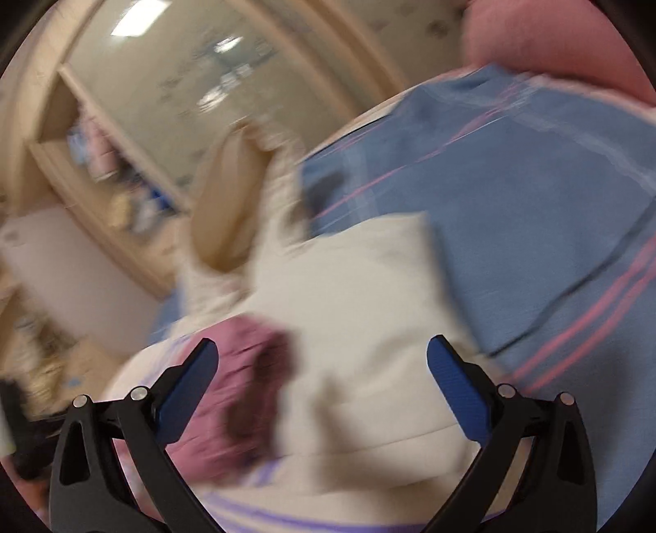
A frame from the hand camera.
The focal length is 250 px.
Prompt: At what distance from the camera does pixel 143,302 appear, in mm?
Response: Pixel 143,302 sits about 1940 mm away.

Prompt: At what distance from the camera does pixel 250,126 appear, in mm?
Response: Pixel 250,126 sits about 368 mm away.

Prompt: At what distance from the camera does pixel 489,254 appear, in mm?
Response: Pixel 489,254 sits about 170 mm away.

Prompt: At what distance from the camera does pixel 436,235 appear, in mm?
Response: Pixel 436,235 sits about 226 mm away.

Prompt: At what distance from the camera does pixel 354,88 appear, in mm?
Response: Pixel 354,88 sits about 754 mm away.

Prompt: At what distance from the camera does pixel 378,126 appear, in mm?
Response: Pixel 378,126 sits about 564 mm away.

